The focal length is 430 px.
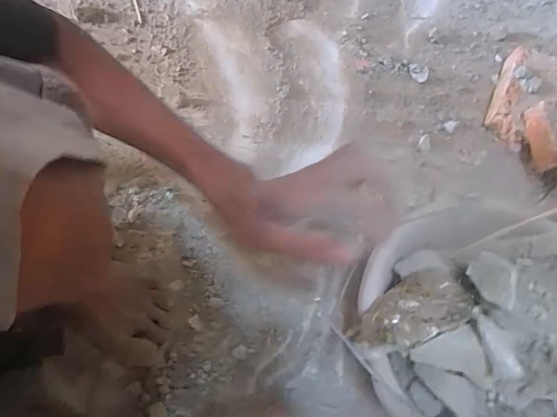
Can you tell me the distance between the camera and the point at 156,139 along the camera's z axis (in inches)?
14.96

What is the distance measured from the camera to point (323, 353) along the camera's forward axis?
52.4cm

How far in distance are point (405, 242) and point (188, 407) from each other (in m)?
0.306

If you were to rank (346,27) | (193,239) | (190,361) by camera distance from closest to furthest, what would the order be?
(190,361) < (193,239) < (346,27)

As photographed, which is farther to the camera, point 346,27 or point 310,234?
point 346,27

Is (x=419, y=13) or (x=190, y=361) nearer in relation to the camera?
(x=190, y=361)

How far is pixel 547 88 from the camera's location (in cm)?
60.7

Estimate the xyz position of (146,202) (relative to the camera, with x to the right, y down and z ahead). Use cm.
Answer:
(-18.5, -0.9, 60.7)

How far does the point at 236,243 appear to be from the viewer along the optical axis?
22.77 inches

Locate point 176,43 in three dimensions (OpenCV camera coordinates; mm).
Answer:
(-175, -283, 722)

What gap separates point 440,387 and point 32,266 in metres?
0.348

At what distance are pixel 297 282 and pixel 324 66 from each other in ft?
1.176

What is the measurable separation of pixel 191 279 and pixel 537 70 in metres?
0.578

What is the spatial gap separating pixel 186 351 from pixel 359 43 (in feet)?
1.785

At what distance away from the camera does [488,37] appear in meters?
0.690

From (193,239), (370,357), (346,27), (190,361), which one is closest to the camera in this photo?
(370,357)

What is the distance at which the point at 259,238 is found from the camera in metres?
0.579

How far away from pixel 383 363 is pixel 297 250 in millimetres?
224

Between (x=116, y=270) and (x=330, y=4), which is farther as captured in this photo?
(x=330, y=4)

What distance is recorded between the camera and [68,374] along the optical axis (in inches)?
20.83

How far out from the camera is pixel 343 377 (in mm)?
510

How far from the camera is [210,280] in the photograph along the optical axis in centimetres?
55.7

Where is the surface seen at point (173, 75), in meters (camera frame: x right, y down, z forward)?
(-0.173, -0.220, 0.698)
